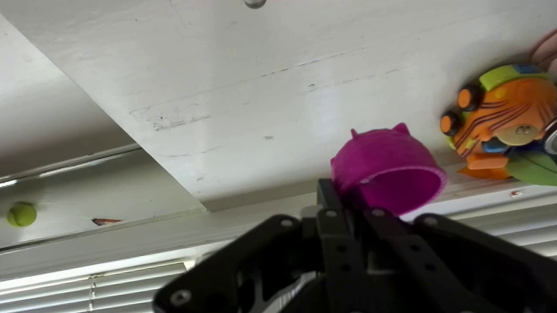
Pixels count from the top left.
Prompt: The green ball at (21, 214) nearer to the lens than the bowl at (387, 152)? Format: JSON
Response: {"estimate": false}

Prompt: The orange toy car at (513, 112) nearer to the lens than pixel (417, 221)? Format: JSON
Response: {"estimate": false}

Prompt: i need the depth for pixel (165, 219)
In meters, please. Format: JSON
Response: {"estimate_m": 0.560}

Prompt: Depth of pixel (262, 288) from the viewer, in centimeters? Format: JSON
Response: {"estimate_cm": 11.2}

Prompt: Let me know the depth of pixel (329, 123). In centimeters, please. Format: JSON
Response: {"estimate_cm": 39.3}

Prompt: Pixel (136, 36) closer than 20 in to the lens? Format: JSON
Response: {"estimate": true}

